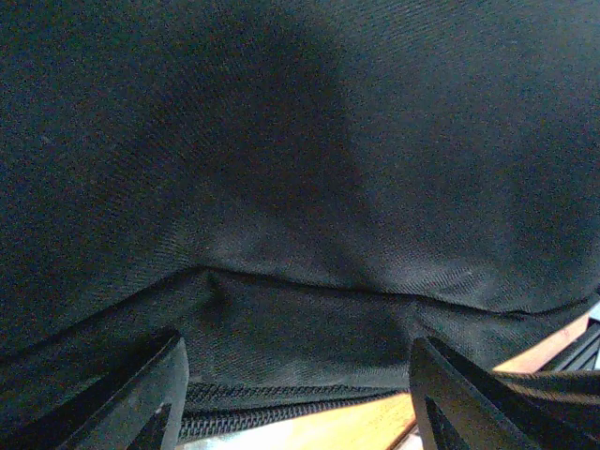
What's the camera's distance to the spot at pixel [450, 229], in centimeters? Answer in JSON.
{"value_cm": 12.3}

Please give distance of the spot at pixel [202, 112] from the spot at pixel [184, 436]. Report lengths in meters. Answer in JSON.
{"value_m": 0.089}

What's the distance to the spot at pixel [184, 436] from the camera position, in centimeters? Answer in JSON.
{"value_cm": 10.4}

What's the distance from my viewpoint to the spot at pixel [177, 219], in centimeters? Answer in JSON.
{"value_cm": 8.2}

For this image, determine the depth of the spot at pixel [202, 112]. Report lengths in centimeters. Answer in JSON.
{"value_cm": 7.9}

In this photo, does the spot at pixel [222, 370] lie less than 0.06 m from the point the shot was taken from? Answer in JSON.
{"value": false}

